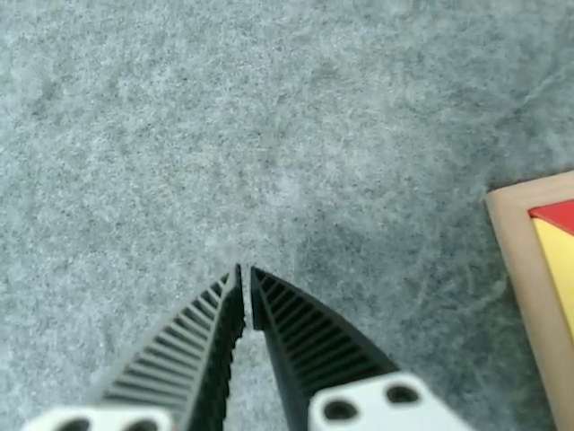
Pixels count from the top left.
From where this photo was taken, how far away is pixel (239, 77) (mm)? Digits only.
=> 173
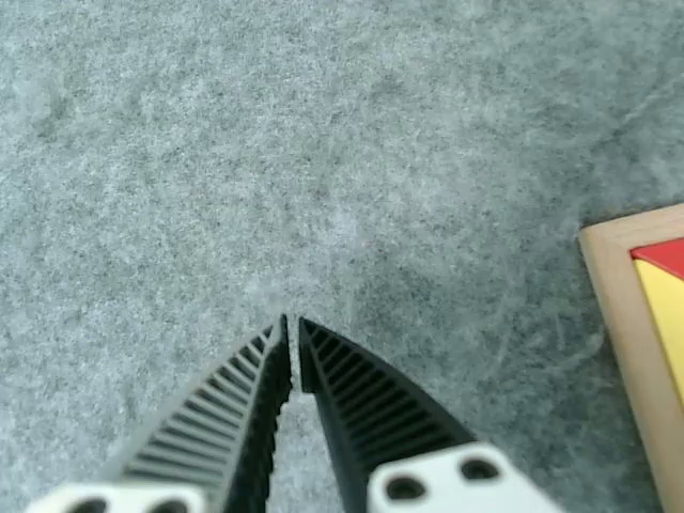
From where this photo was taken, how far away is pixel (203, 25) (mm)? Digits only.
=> 184
